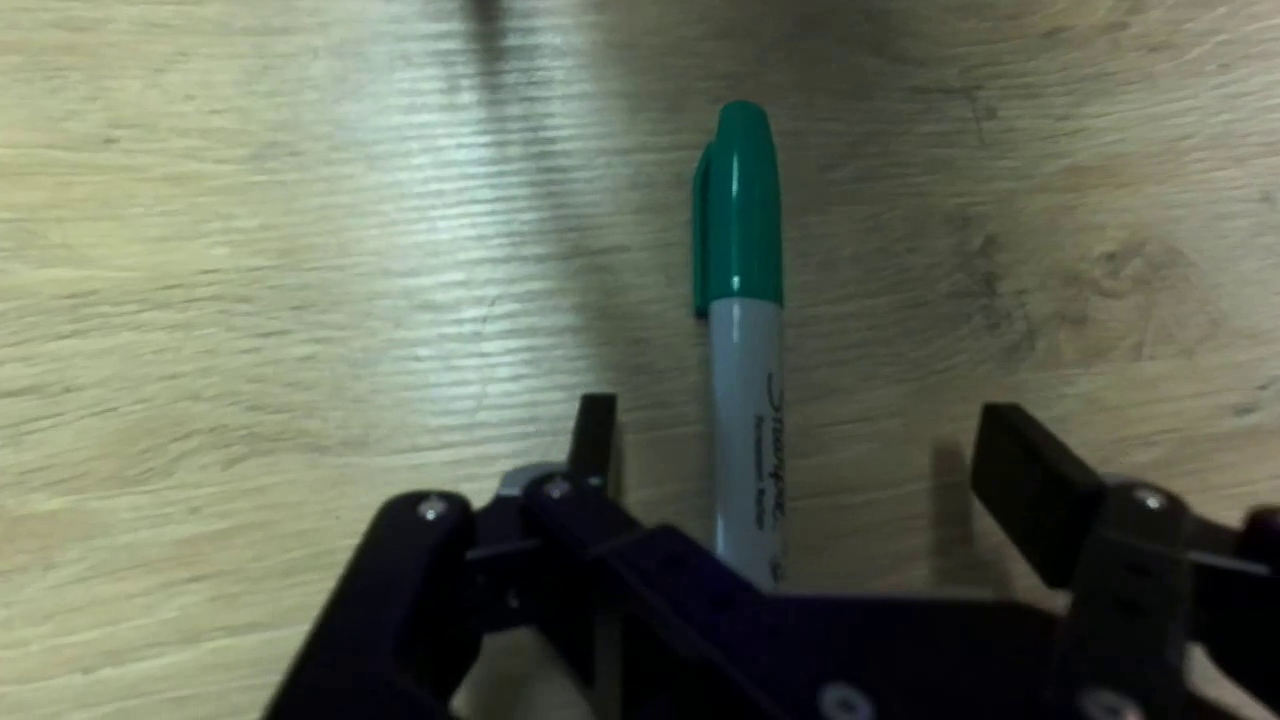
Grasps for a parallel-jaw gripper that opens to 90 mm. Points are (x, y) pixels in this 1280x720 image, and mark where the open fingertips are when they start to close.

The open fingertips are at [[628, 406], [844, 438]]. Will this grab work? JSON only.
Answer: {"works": true}

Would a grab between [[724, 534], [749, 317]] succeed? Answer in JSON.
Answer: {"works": false, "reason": "too_narrow"}

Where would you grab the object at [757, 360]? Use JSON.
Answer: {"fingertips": [[654, 333], [818, 336]]}

